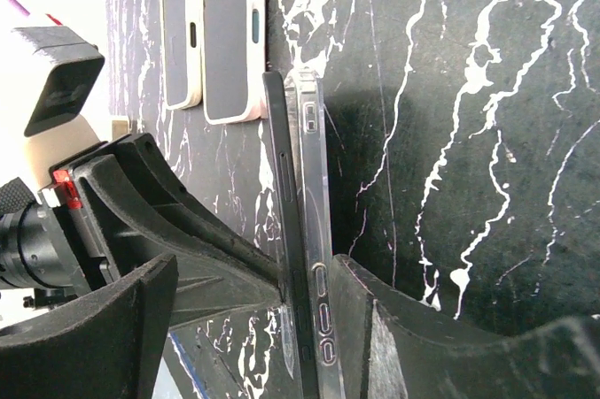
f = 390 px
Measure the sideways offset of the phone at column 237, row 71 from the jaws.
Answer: 1.1 centimeters left
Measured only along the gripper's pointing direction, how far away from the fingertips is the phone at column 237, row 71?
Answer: 14.5 centimeters
